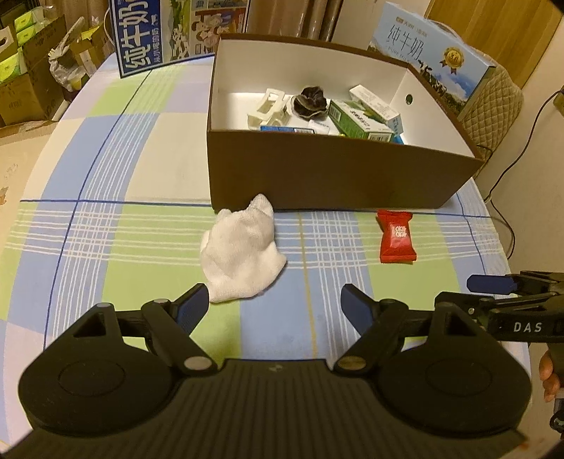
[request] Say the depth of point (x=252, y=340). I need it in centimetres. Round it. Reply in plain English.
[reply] The range from the camera to point (x=252, y=340) is 23 centimetres.
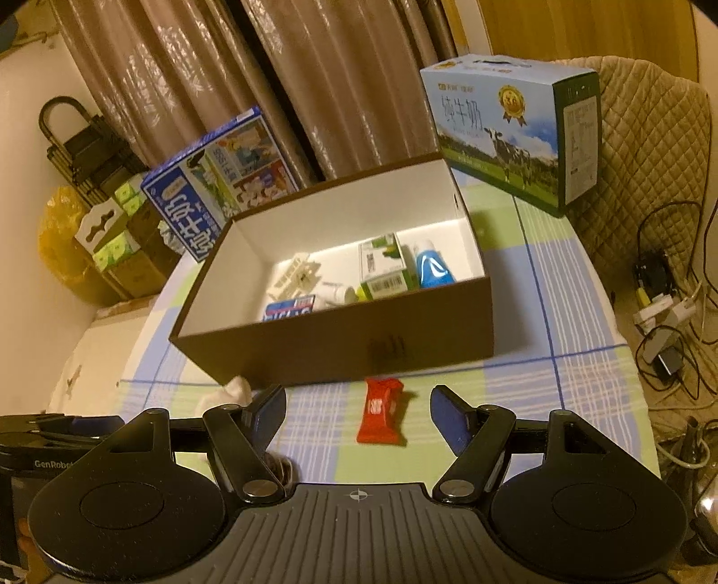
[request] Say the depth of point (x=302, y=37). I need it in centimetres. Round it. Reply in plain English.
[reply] The range from the camera to point (x=302, y=37) is 107 centimetres.
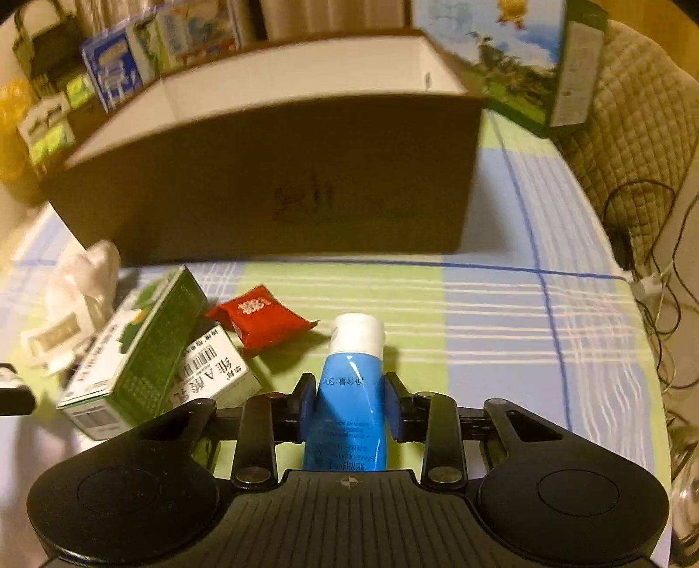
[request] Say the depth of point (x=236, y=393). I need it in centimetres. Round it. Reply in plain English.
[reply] The range from the camera to point (x=236, y=393) is 16 centimetres.
